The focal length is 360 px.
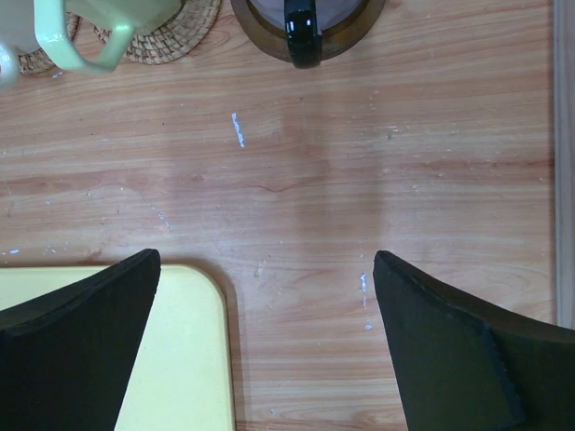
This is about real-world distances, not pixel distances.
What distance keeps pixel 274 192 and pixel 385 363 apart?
0.483 feet

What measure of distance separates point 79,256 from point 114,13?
18.7 centimetres

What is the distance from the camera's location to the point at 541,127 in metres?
0.235

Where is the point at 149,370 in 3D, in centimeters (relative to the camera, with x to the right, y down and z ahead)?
(-11.1, 12.5, 28.8)

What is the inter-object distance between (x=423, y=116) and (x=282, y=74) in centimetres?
10.1

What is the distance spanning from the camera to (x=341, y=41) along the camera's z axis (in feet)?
0.787

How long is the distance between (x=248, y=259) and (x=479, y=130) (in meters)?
0.183

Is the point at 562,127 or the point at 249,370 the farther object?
the point at 249,370

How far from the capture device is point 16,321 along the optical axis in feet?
0.246

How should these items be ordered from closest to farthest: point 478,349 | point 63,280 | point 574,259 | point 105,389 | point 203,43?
point 478,349, point 105,389, point 574,259, point 203,43, point 63,280

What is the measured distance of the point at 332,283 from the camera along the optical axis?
263 millimetres

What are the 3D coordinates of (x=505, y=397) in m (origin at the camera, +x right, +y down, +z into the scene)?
(0.039, 0.033, 0.065)

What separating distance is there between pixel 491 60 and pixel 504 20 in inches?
1.01

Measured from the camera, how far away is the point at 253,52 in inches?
10.14

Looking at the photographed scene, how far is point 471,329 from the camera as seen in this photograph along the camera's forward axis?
0.076 meters

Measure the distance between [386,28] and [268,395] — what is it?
0.913ft

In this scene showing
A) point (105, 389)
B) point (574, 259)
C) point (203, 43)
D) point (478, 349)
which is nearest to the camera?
point (478, 349)

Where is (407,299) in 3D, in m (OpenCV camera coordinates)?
(0.037, 0.026, 0.113)

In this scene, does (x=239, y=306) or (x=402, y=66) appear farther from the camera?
(x=239, y=306)

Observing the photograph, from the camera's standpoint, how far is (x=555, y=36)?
228 mm

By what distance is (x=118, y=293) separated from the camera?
112mm

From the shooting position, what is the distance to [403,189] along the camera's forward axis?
25.1cm
